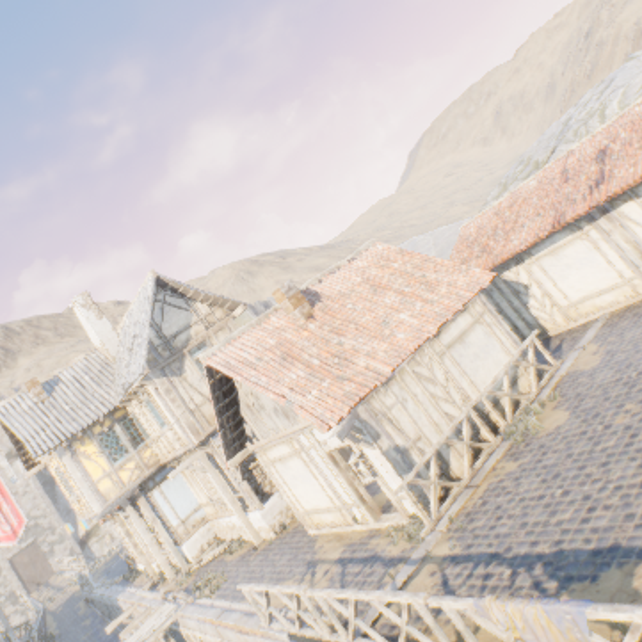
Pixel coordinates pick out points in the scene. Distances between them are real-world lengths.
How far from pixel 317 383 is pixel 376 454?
6.72 ft

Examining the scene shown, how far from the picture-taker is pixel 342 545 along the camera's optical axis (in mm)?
15699

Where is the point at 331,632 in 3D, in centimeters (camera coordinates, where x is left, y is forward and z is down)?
(-7, 1148, 571)

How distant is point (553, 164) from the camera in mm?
20093

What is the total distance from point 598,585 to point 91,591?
3179 centimetres

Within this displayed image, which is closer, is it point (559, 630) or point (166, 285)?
point (559, 630)

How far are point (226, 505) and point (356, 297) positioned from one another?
1049 centimetres

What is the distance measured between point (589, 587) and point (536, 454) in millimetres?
4730

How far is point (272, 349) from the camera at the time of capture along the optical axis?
50.0 feet

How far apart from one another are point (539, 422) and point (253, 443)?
7.82 metres

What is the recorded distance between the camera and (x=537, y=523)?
10909 mm

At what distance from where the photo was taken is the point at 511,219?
20121 millimetres

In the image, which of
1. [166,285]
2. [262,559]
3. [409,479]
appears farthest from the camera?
[166,285]

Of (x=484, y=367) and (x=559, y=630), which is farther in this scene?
(x=484, y=367)

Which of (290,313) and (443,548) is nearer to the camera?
(443,548)

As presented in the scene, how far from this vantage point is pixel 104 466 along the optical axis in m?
22.3

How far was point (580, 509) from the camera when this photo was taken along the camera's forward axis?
34.5ft

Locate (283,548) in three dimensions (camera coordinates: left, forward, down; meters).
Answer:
(1.33, 18.49, 6.91)

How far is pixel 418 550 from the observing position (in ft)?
41.5

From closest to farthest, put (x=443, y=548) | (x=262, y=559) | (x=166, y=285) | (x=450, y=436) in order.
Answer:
1. (x=443, y=548)
2. (x=450, y=436)
3. (x=262, y=559)
4. (x=166, y=285)

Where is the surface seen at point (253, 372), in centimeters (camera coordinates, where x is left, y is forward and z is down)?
(180, 1451, 125)

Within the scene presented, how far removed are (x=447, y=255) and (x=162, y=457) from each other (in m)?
23.3

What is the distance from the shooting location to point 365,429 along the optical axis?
13.4m
